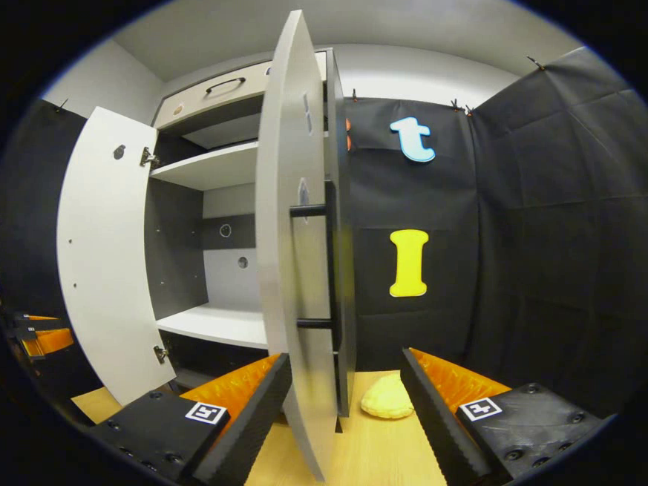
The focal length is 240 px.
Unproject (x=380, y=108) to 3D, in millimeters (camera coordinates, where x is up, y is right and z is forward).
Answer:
(758, 264, 973)

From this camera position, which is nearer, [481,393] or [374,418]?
[481,393]

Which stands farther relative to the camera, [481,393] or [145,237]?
[145,237]

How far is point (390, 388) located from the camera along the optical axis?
507mm

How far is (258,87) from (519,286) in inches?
44.38

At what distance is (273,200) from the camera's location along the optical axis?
5.70 inches

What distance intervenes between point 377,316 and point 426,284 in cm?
26.0

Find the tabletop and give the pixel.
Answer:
(376,464)

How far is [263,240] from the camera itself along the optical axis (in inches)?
5.73

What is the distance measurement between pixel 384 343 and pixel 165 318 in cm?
86.0

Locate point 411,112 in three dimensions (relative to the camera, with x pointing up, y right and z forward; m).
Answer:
(0.751, 0.424, 0.963)

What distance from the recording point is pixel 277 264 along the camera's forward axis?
14.4cm

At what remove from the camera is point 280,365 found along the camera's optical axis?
0.12 meters

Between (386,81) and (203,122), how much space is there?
1066 millimetres

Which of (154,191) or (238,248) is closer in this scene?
(154,191)

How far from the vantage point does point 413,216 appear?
36.89 inches

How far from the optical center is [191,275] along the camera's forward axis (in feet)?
2.25

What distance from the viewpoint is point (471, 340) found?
35.15 inches
